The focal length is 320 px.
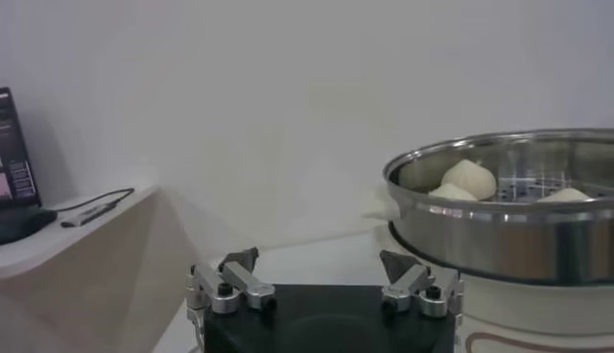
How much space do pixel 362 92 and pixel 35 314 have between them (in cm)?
94.3

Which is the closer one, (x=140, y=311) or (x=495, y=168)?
(x=495, y=168)

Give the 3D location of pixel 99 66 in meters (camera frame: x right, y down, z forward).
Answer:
(-0.429, -0.237, 0.648)

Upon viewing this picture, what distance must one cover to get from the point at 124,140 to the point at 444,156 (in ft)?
2.099

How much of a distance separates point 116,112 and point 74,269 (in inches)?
15.52

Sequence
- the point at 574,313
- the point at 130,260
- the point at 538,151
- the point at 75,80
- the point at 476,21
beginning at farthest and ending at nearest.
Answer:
the point at 130,260 → the point at 75,80 → the point at 476,21 → the point at 538,151 → the point at 574,313

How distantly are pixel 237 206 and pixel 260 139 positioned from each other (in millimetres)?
158

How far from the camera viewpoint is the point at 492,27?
60.4cm

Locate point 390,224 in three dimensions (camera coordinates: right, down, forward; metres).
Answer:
(0.104, 0.054, 0.393)

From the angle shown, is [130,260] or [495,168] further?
[130,260]

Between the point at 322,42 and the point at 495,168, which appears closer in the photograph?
the point at 495,168

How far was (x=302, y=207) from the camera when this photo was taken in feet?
2.287

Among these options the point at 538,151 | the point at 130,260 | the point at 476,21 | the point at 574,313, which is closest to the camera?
the point at 574,313

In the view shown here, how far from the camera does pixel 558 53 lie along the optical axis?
61.1cm

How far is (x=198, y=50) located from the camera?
0.634 meters

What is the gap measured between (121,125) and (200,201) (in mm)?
234

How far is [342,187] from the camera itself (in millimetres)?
685

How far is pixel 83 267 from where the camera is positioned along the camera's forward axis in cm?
74.8

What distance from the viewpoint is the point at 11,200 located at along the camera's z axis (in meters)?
0.661

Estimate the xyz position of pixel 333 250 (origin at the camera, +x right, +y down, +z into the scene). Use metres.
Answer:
(0.055, 0.143, 0.658)

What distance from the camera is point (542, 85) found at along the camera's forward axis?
62.7 centimetres

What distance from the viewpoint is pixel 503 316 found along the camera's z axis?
287 millimetres

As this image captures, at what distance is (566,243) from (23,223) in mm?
701
